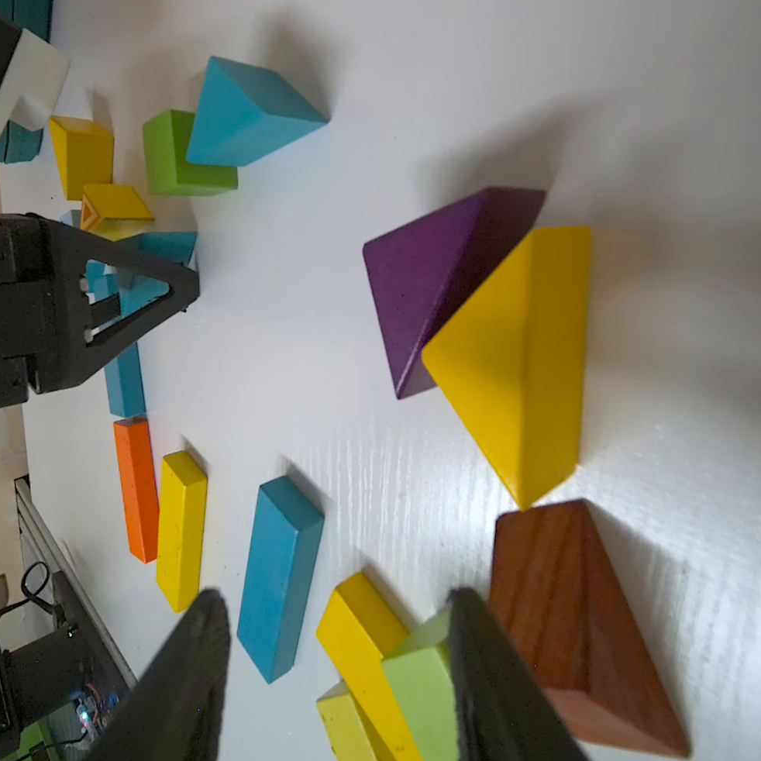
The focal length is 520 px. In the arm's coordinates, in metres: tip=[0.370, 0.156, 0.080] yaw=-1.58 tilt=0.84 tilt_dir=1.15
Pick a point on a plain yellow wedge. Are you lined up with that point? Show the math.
Plain yellow wedge: at (516, 362)
Spot straight below the gripper: (518, 492)
Error right in the image: about 0.010 m
Error up in the image: about 0.040 m
Image right, in the arm's axes = (cos(yaw), sin(yaw)) = (cos(-1.58), sin(-1.58)) = (-0.009, -1.000)
Image up, in the arm's axes = (-sin(yaw), cos(yaw)) = (1.000, -0.009)
Move = error right * image right + error up * image up = 0.010 * (-0.009, -1.000) + 0.040 * (1.000, -0.009) = (0.040, -0.010) m
New position = tip + move = (0.370, 0.156) + (0.040, -0.010) = (0.410, 0.146) m
Length of the move = sqrt(0.040^2 + (-0.010)^2) = 0.041 m
Lined up (within 0.02 m)? 0.041 >= 0.02, so no
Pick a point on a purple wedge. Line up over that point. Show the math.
Purple wedge: at (444, 287)
Spot straight below the gripper: (518, 492)
Error right in the image: about -0.008 m
Error up in the image: about 0.054 m
Image right, in the arm's axes = (cos(yaw), sin(yaw)) = (cos(-1.58), sin(-1.58)) = (-0.009, -1.000)
Image up, in the arm's axes = (-sin(yaw), cos(yaw)) = (1.000, -0.009)
Move = error right * image right + error up * image up = -0.008 * (-0.009, -1.000) + 0.054 * (1.000, -0.009) = (0.054, 0.008) m
New position = tip + move = (0.370, 0.156) + (0.054, 0.008) = (0.424, 0.164) m
Length of the move = sqrt(0.054^2 + 0.008^2) = 0.055 m
Lined up before moving (within 0.02 m)? 0.055 >= 0.02, so no
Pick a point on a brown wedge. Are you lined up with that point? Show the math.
Brown wedge: at (580, 618)
Spot straight below the gripper: (518, 492)
Error right in the image: about 0.024 m
Error up in the image: about -0.014 m
Image right, in the arm's axes = (cos(yaw), sin(yaw)) = (cos(-1.58), sin(-1.58)) = (-0.009, -1.000)
Image up, in the arm's axes = (-sin(yaw), cos(yaw)) = (1.000, -0.009)
Move = error right * image right + error up * image up = 0.024 * (-0.009, -1.000) + (-0.014) * (1.000, -0.009) = (-0.014, -0.024) m
New position = tip + move = (0.370, 0.156) + (-0.014, -0.024) = (0.356, 0.132) m
Length of the move = sqrt((-0.014)^2 + (-0.024)^2) = 0.028 m
Lined up (within 0.02 m)? 0.028 >= 0.02, so no
